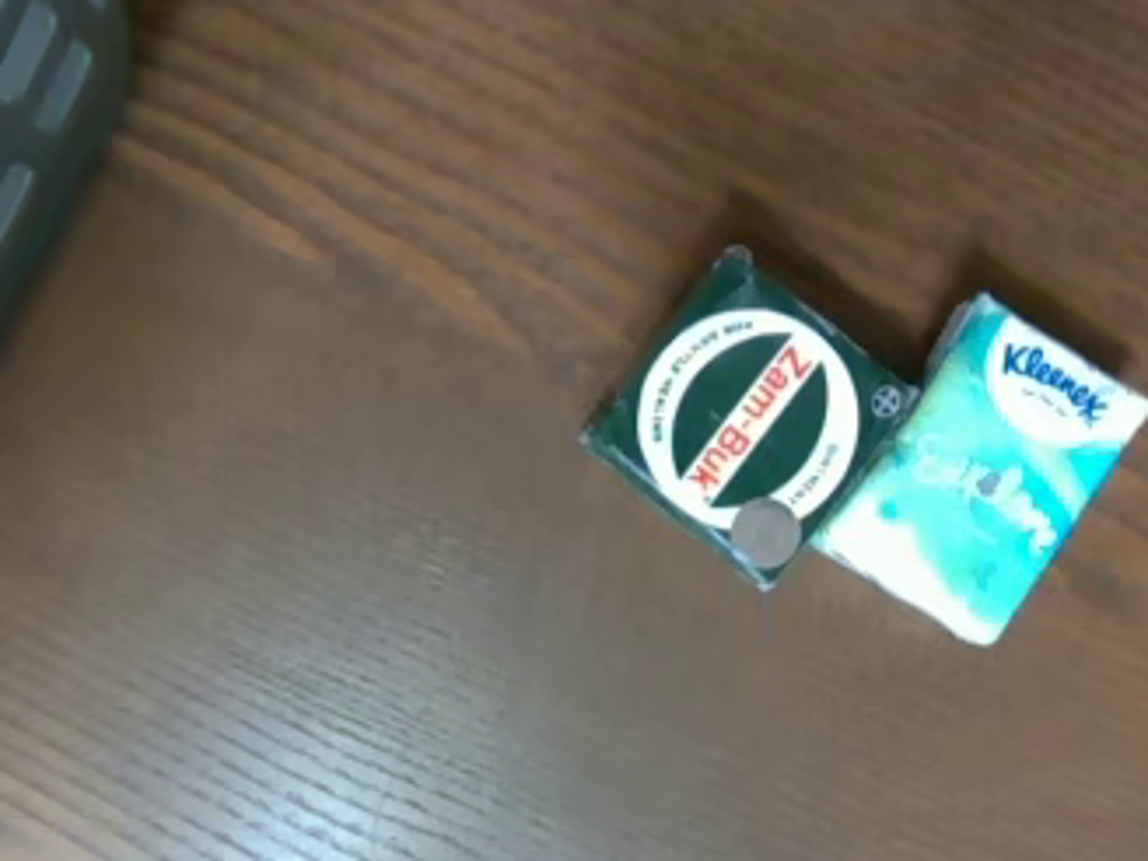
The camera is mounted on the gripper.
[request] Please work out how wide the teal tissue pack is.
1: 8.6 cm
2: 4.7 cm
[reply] 2
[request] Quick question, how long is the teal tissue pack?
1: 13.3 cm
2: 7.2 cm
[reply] 2
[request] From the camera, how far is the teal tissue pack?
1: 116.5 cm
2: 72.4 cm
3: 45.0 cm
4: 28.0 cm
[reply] 4
